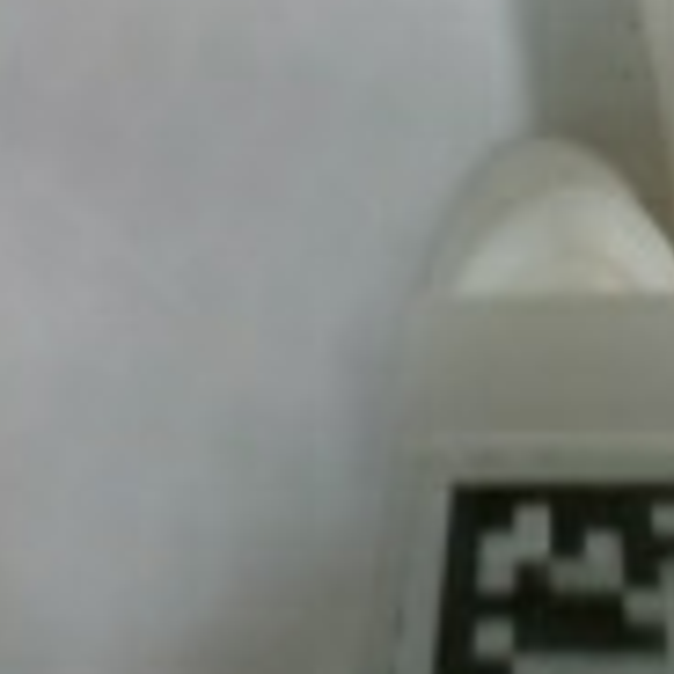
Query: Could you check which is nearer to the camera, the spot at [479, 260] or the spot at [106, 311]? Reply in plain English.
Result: The spot at [479, 260] is closer to the camera.
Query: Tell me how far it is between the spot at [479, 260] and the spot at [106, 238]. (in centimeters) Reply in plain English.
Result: I get 5.0cm.
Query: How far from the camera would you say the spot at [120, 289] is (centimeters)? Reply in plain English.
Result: The spot at [120, 289] sits about 14.9cm away.
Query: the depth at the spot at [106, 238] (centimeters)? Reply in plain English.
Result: Around 14.9cm.
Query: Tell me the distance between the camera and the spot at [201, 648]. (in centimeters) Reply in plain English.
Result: 15.4cm or so.
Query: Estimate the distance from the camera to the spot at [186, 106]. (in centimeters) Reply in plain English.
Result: The depth is 14.6cm.
